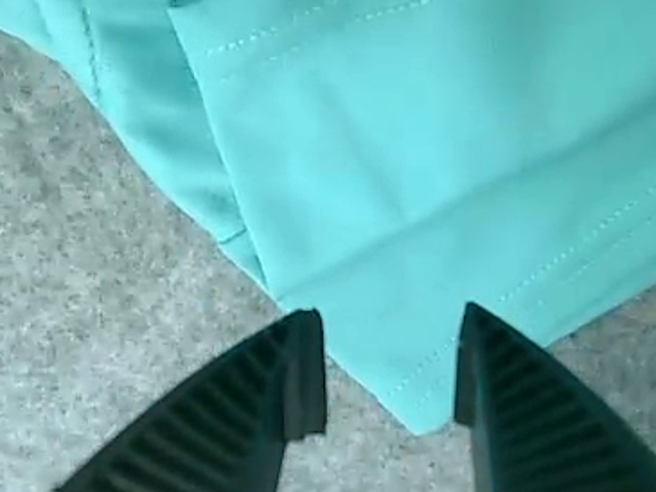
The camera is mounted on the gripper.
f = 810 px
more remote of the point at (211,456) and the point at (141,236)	the point at (141,236)
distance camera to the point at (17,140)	196 mm
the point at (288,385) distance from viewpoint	119 mm
